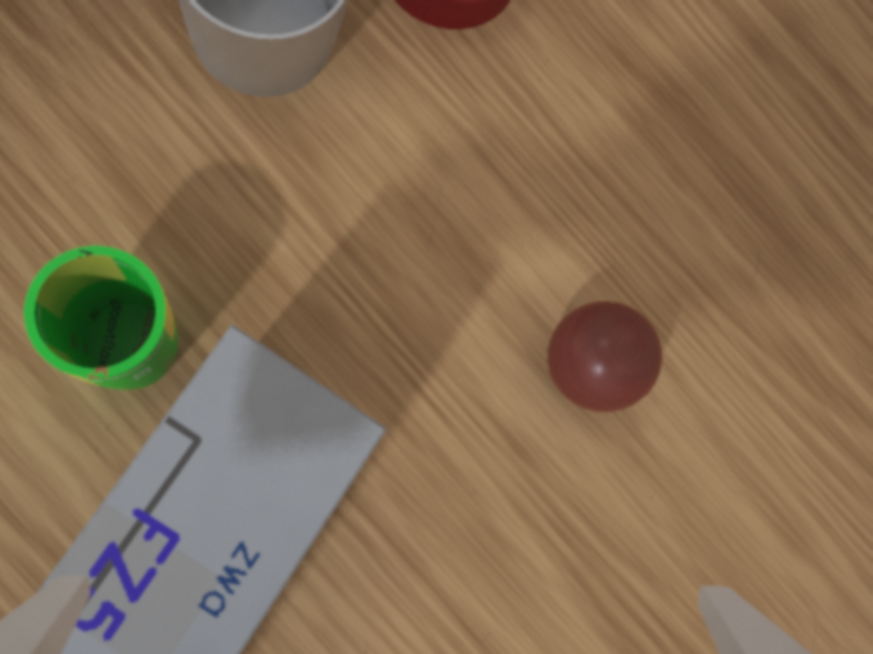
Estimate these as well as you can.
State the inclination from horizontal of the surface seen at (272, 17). About 0 degrees.
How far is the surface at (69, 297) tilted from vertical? About 2 degrees.
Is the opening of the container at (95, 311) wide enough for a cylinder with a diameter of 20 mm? Yes.
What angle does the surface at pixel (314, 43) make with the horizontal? About 87 degrees.
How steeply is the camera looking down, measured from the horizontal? About 74 degrees.
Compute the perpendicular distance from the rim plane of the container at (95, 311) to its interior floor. About 56 mm.
